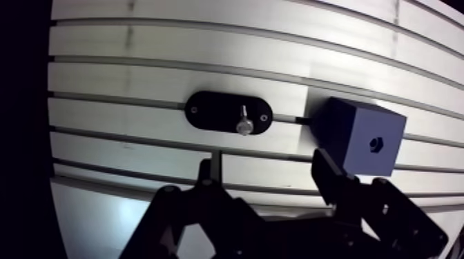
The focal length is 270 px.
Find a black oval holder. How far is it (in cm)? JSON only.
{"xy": [213, 107], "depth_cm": 30.7}
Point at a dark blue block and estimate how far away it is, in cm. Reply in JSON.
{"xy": [356, 129], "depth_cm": 25.2}
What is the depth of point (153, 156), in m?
0.335
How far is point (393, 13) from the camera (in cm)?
27.9
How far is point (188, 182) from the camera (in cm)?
34.9
